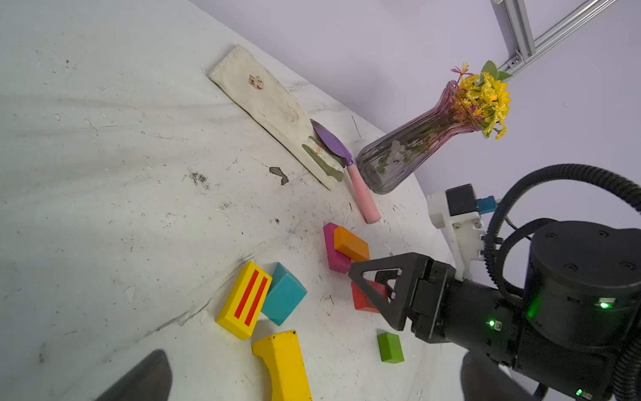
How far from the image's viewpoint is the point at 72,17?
279 millimetres

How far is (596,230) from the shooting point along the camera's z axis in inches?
7.62

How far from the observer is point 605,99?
2.263 ft

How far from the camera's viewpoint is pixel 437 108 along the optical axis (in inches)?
20.51

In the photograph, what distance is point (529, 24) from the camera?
668 mm

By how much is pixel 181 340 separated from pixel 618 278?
0.921 feet

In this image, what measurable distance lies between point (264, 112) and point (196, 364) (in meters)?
0.318

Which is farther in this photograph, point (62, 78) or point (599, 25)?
point (599, 25)

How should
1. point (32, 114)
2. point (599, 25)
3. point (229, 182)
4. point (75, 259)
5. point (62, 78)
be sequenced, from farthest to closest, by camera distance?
point (599, 25), point (229, 182), point (62, 78), point (32, 114), point (75, 259)

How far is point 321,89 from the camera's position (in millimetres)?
680

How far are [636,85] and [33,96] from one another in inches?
41.10

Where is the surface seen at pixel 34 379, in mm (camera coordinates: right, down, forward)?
(-153, 89, 154)

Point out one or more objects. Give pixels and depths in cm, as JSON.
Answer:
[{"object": "green block", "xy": [389, 347], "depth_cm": 36.1}]

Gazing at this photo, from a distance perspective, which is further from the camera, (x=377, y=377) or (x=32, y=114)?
(x=377, y=377)

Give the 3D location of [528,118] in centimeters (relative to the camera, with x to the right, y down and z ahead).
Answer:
(55.5, -20.4, 78.0)

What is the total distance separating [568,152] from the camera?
734mm

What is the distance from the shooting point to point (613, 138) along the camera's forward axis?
0.686m

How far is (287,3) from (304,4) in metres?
0.031
